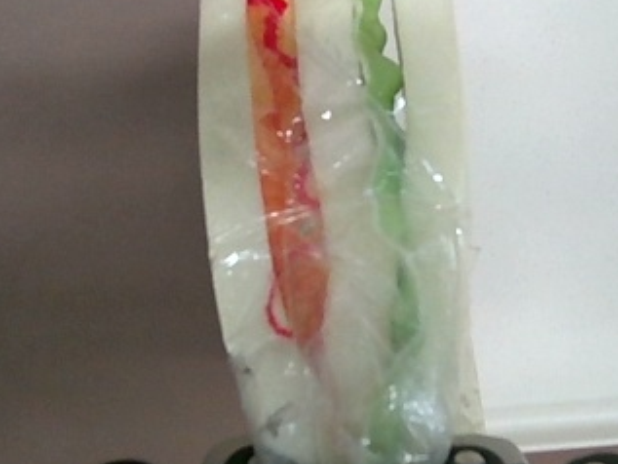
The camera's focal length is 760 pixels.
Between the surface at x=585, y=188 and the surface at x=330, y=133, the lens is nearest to the surface at x=330, y=133.
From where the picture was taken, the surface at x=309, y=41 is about 6.2 in away.
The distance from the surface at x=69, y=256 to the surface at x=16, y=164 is 1.8 in.
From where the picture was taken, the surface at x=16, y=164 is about 13.6 in away.
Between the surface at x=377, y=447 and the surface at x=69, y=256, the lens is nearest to the surface at x=377, y=447.
